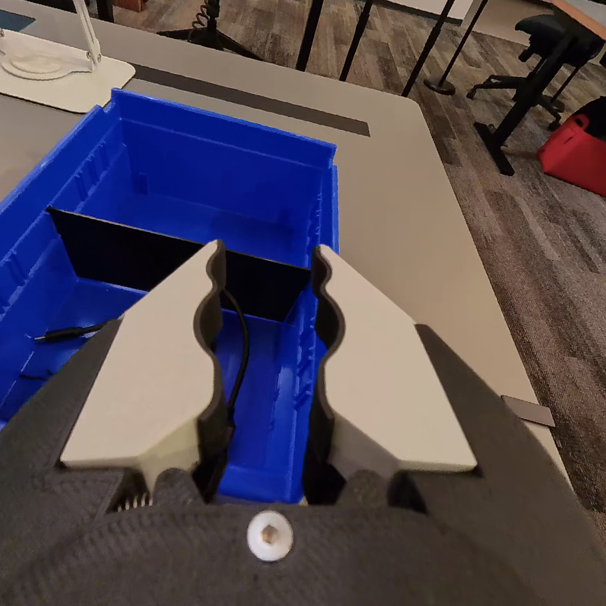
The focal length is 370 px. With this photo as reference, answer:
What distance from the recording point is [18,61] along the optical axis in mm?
445

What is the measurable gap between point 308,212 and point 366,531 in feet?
1.126

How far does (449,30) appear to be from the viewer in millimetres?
3899

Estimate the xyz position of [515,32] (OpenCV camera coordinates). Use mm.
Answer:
(2416, -3153, 4353)

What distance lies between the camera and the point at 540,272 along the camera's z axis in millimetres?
1714

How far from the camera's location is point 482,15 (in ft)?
14.286

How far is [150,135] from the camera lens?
33.3cm

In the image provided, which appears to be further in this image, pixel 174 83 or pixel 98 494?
pixel 174 83

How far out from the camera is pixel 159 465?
63mm

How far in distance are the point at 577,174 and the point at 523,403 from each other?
2.527 meters

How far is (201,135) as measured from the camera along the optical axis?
1.099 ft

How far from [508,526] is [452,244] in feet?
1.496

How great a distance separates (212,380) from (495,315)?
0.408 m

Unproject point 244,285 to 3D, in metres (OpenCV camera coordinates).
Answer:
(-0.049, -0.015, 0.292)

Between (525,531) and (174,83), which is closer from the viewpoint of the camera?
(525,531)

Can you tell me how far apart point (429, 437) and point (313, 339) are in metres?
0.163

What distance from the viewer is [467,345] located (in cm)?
38.2

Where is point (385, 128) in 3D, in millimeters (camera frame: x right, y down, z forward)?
(135, -299, 623)

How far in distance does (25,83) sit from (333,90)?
0.487 metres

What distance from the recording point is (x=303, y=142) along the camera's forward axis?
34.0cm
